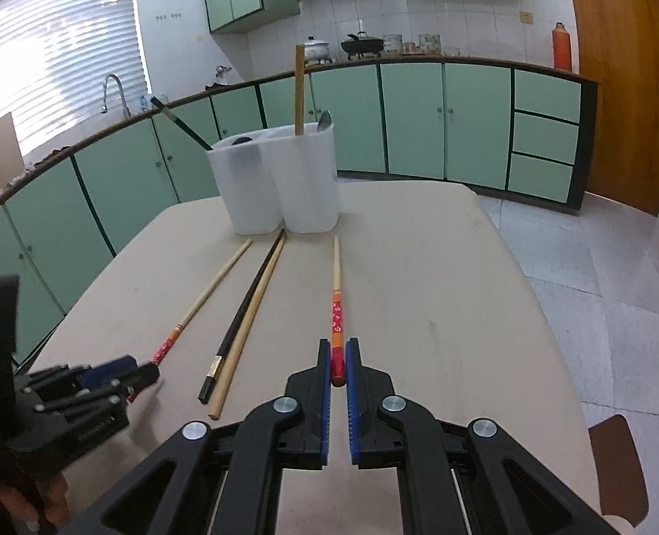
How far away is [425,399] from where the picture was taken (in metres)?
0.163

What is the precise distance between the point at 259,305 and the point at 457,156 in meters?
1.541

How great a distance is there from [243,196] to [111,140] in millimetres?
1349

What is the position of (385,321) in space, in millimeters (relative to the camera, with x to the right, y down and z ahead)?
(43, 42, 222)

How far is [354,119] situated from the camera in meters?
1.622

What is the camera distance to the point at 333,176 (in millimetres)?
318

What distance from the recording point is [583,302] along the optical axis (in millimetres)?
762

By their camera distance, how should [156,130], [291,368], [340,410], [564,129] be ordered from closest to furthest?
[340,410]
[291,368]
[564,129]
[156,130]

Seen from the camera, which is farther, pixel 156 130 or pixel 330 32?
pixel 330 32

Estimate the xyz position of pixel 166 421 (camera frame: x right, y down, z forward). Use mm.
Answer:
(-119, 111, 168)

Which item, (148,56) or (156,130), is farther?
(148,56)

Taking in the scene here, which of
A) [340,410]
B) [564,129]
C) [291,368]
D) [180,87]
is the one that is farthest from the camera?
[180,87]

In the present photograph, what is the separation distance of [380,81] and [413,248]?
150.0 cm

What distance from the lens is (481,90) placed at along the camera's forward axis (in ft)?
3.693

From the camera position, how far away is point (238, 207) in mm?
343

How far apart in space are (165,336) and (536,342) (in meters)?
0.318

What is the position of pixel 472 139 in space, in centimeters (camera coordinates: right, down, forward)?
(75.2, -68.3, 132.0)

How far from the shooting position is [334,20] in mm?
1676

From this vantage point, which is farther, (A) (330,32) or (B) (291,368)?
(A) (330,32)

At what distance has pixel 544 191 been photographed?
1.237m

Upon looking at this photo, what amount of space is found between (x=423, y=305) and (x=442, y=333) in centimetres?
3.2

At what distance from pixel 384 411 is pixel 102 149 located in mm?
1622

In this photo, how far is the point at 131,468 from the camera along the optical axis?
0.133m
